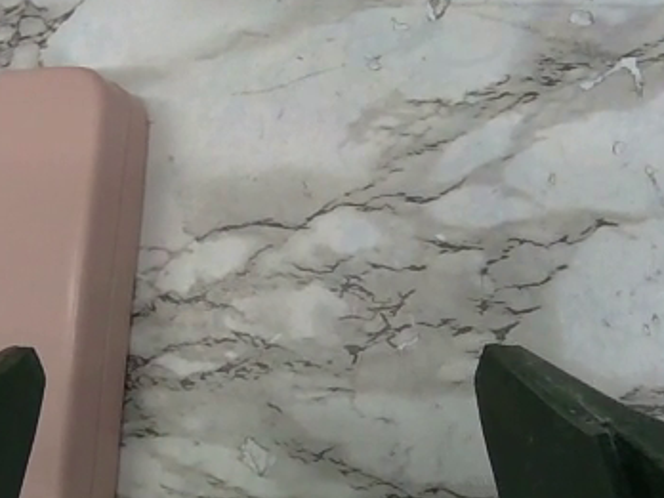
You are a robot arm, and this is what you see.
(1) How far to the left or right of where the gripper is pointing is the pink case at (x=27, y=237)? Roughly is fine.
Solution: 7 cm left, roughly.
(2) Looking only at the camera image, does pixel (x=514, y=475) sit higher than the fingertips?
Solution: No.
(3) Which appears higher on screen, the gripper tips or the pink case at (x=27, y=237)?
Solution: The pink case at (x=27, y=237) is higher in the camera image.
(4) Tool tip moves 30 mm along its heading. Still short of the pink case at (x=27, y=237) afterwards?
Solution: yes
